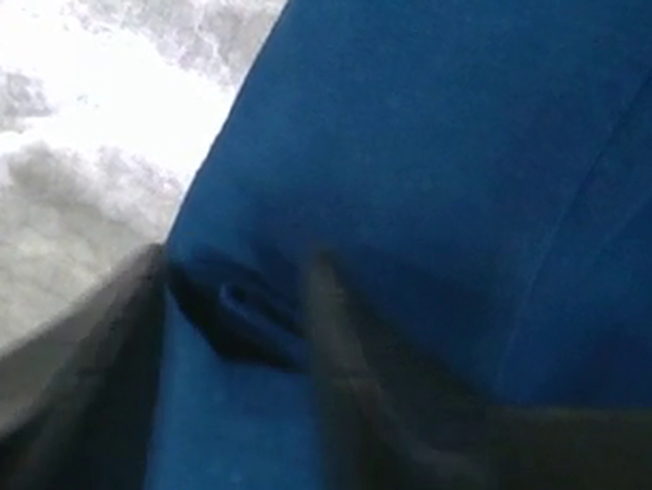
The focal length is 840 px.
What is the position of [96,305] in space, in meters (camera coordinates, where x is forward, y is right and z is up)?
(0.112, -0.031, -0.008)

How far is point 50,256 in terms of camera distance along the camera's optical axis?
193mm

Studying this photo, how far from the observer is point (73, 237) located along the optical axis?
0.626 feet

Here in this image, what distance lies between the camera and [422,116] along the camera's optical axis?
0.489 feet

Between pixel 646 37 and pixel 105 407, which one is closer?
pixel 105 407

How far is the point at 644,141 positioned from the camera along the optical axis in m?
0.141

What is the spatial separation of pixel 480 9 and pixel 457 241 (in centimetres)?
4.2

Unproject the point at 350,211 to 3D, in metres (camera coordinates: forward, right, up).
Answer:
(0.160, 0.004, 0.006)

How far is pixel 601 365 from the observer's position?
0.534 feet

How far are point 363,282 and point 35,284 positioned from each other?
8.3 cm

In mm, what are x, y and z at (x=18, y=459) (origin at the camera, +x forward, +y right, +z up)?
(61, -23, -16)

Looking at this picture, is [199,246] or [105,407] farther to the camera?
[199,246]

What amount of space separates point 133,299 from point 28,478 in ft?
0.180

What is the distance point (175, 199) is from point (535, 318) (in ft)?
0.259

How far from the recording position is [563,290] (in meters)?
0.155

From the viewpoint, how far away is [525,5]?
0.137 meters

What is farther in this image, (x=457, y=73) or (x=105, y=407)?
(x=457, y=73)

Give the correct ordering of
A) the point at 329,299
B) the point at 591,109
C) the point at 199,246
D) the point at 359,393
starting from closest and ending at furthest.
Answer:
the point at 359,393 → the point at 329,299 → the point at 591,109 → the point at 199,246

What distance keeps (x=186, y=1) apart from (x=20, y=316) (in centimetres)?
8.7

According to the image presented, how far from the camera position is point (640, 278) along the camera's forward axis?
15.5 centimetres

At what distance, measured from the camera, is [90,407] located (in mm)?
82

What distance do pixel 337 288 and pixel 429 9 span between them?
5.3cm

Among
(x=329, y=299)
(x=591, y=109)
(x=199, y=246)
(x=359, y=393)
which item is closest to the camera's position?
(x=359, y=393)
